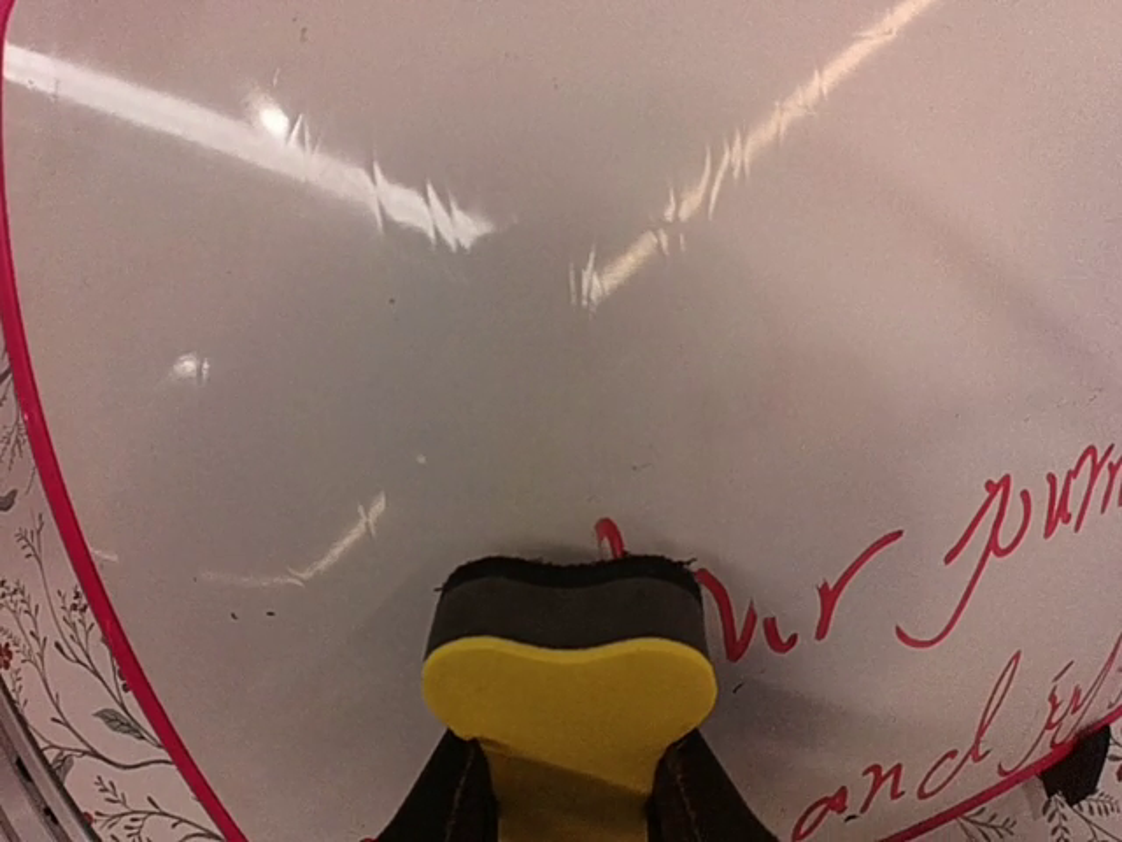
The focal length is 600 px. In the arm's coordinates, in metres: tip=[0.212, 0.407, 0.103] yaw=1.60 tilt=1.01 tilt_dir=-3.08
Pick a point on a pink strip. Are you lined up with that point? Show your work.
Pink strip: pixel (60, 504)
Spot straight below the gripper: (571, 724)
Error right in the image: about -0.101 m
Error up in the image: about 0.030 m
Image right, in the arm's axes = (cos(yaw), sin(yaw)) = (cos(1.60), sin(1.60)) = (-0.029, 1.000)
Image up, in the arm's axes = (-sin(yaw), cos(yaw)) = (-1.000, -0.029)
Move = error right * image right + error up * image up = -0.101 * (-0.029, 1.000) + 0.030 * (-1.000, -0.029) = (-0.027, -0.102) m
Target = tip + move = (0.212, 0.407) + (-0.027, -0.102) = (0.185, 0.305) m
Length of the move = sqrt((-0.027)^2 + (-0.102)^2) = 0.106 m
Lined up (within 0.02 m)? 0.106 >= 0.02, so no
